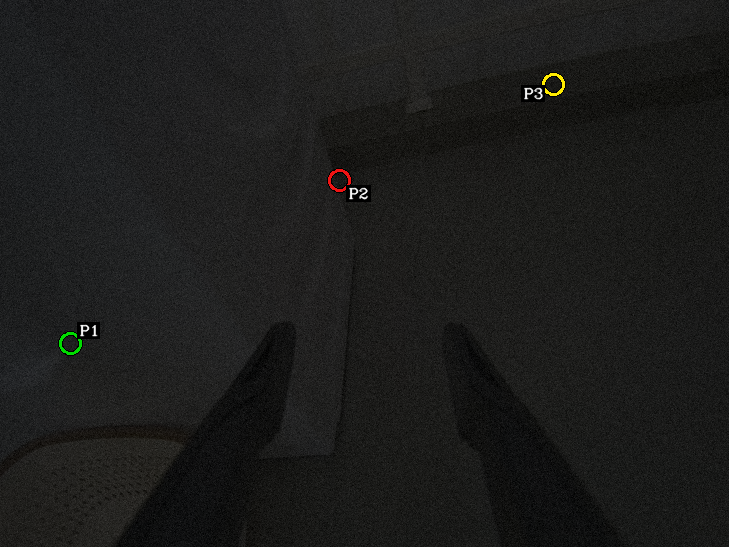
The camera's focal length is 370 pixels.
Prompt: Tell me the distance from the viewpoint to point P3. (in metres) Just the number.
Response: 0.978

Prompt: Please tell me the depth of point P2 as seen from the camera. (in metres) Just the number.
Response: 1.022

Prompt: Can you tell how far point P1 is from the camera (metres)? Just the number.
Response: 0.291

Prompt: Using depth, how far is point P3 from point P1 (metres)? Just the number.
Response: 1.125

